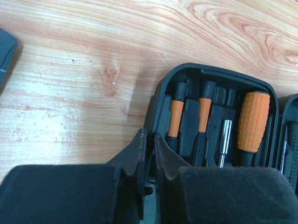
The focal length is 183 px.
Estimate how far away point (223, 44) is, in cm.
20.4
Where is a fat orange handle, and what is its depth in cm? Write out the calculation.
Location: (253, 121)
Opposite edges: (238, 126), (263, 131)
Apparent span = sqrt((263 - 238)**2 + (131 - 126)**2) = 25 px
True span ~ 2.5 cm
Distance from the camera = focal length * true span / apparent span = 183 * 2.5 / 25 = 18.3 cm
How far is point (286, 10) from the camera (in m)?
0.239
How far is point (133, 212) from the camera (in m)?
0.058
